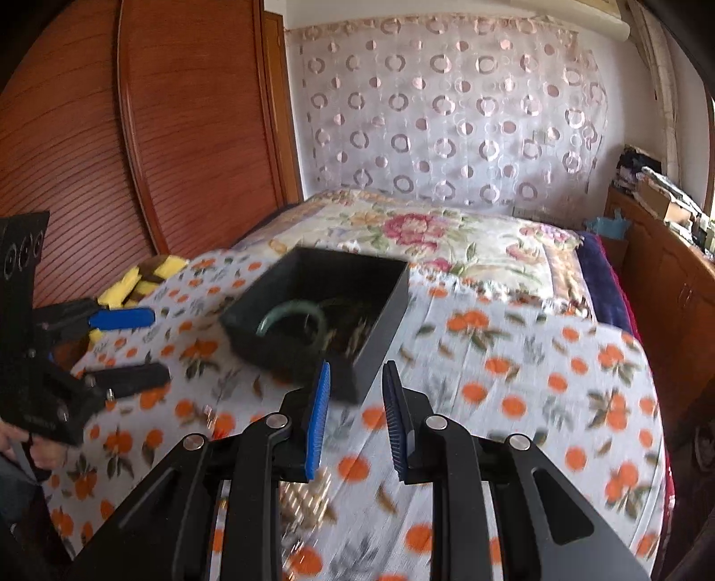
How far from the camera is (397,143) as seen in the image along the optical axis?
1.773m

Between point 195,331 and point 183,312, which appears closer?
point 195,331

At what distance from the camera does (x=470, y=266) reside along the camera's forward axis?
0.832 meters

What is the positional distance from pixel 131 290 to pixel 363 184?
6.331 ft

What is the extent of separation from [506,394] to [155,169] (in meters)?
1.061

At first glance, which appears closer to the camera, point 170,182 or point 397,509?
point 397,509

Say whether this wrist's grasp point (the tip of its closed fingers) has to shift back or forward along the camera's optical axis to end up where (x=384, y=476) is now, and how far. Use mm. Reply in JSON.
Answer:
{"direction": "forward", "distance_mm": 24}

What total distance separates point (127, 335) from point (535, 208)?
7.175 ft

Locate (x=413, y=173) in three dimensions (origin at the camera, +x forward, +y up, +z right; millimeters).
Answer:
(1874, 954, 429)

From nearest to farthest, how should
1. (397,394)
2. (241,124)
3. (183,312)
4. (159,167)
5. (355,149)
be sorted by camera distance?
1. (397,394)
2. (183,312)
3. (159,167)
4. (241,124)
5. (355,149)

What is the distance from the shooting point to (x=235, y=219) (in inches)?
42.69

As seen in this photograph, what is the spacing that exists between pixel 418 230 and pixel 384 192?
1.155 m

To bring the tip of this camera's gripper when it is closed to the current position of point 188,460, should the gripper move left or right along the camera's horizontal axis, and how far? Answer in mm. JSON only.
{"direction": "left", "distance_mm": 46}

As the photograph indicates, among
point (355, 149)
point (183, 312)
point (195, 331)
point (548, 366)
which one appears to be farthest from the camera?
point (355, 149)

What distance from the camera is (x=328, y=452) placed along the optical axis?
0.171 m

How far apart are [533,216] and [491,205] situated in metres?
0.337

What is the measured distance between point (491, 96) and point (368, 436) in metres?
2.031

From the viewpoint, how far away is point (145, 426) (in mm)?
181

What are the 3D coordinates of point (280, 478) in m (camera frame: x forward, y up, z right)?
(0.061, -0.048, -0.020)

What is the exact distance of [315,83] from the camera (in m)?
1.653

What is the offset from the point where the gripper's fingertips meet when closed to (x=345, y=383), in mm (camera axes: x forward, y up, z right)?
(51, -19, -8)

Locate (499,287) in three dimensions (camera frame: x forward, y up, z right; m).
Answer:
(0.728, 0.040, 0.418)

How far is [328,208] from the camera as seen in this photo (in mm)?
1245

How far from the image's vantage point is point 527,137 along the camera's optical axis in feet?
4.397

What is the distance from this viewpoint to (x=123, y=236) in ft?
2.127

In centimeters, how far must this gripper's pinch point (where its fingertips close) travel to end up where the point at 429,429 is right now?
5.8

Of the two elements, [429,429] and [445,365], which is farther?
[445,365]
